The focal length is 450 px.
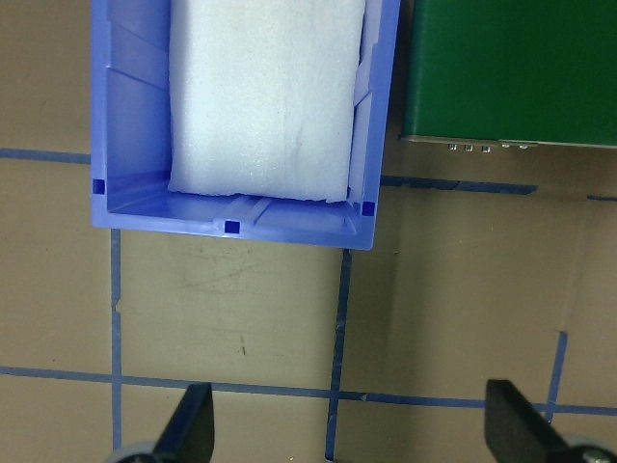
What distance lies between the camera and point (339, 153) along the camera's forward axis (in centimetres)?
41.4

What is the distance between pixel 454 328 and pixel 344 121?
0.247m

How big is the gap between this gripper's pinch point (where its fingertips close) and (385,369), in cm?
34.3

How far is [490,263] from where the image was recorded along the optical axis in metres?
0.461

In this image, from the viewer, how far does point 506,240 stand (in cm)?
45.6

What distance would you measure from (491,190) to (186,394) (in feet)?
1.272

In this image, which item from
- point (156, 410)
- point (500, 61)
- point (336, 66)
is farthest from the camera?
point (156, 410)

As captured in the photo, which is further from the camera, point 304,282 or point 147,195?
point 304,282

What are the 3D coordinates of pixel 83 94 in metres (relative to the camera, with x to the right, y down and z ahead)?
(-0.221, -0.132, 0.429)

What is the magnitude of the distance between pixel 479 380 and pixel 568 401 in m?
0.104

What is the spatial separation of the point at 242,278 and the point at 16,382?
0.280m

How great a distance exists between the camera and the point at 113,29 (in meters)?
0.301

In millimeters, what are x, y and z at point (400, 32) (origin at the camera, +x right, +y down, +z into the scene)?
(81, -184, 413)

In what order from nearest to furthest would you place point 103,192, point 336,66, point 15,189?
point 103,192, point 336,66, point 15,189

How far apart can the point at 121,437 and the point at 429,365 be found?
1.158ft

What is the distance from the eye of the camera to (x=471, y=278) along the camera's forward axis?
18.25 inches

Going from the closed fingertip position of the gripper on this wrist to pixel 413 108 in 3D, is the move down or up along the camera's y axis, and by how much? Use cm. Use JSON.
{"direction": "up", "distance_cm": 16.0}

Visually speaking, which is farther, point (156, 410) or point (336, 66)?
point (156, 410)

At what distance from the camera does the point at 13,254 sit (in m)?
0.460

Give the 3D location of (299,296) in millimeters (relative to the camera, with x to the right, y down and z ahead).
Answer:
(-14, 69, 468)

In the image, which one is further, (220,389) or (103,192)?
(220,389)

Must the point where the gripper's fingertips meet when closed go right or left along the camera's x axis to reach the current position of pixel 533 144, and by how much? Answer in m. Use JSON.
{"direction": "right", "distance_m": 0.172}

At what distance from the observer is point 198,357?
48.2 cm

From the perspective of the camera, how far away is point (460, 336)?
0.476 metres

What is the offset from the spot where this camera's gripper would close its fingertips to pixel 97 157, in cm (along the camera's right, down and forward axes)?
(-16.1, -10.9, 15.0)

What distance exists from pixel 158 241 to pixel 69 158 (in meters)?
0.118

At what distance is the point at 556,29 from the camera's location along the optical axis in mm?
353
